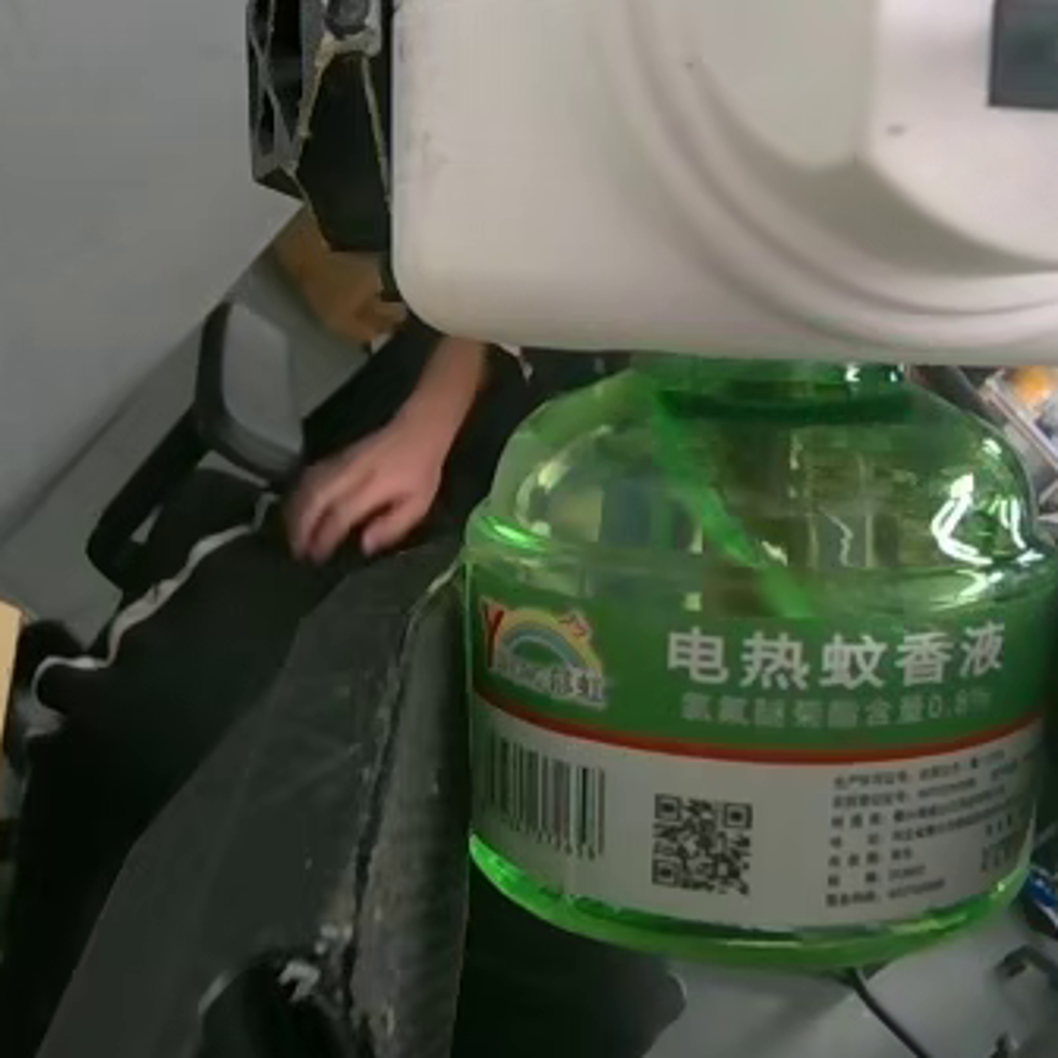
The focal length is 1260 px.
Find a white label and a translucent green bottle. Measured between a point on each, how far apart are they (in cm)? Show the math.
White label: pixel (788, 842), depth: about 7.9 cm
Translucent green bottle: pixel (766, 577), depth: about 7.9 cm
Difference in the image plane: about 1.7 cm
Depth difference = 7.9 - 7.9 = 0.0 cm
Straight-line distance = sqrt(difference in the image plane^2 + depth difference^2) = sqrt(1.7^2 + 0.0^2) = 1.7 cm
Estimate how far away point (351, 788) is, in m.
0.067
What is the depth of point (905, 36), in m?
0.063
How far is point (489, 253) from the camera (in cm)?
8.3
